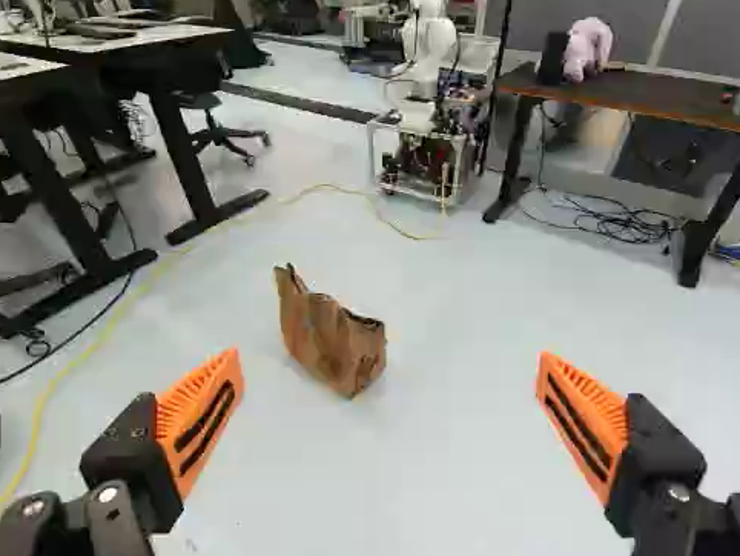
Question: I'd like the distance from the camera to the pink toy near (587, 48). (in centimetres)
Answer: 145.6 cm

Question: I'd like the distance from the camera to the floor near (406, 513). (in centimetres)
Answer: 87.1 cm

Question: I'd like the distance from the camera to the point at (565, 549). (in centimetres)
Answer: 79.5 cm

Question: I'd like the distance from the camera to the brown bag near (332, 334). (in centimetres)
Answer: 102.9 cm

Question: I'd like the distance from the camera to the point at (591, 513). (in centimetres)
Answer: 84.7 cm

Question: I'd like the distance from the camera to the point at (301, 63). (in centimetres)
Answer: 472.6 cm

